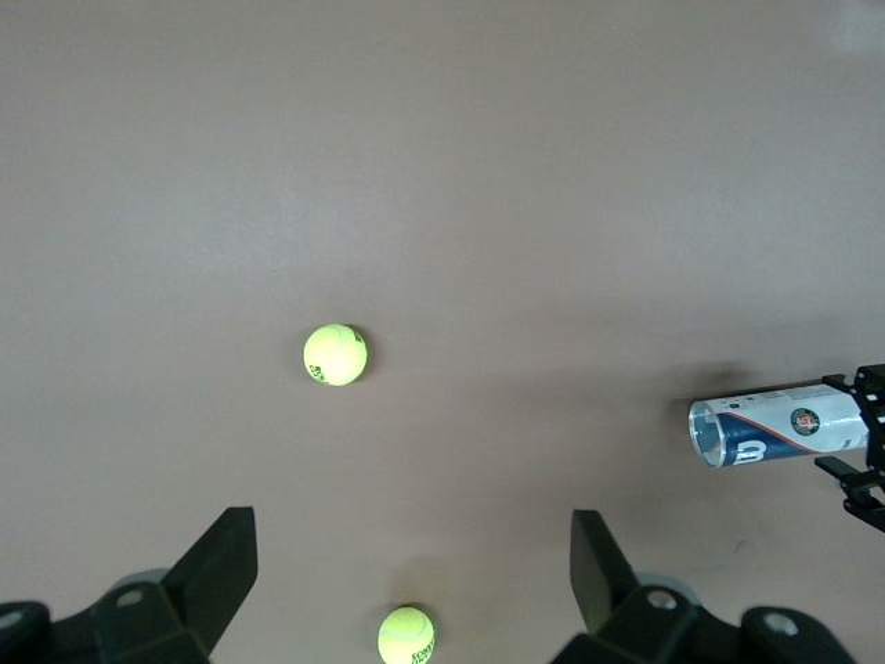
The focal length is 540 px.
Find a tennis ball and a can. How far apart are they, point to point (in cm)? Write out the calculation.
Tennis ball: pixel (336, 352), depth: about 58.4 cm
Can: pixel (816, 418), depth: about 56.9 cm
Gap in the image plane: about 52.0 cm
Depth gap = 58.4 - 56.9 = 1.5 cm
Total distance = sqrt(gap in the image plane^2 + depth gap^2) = sqrt(52.0^2 + 1.5^2) = 52.0 cm
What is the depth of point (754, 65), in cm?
58.3
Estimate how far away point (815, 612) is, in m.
0.673
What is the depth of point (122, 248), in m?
0.614
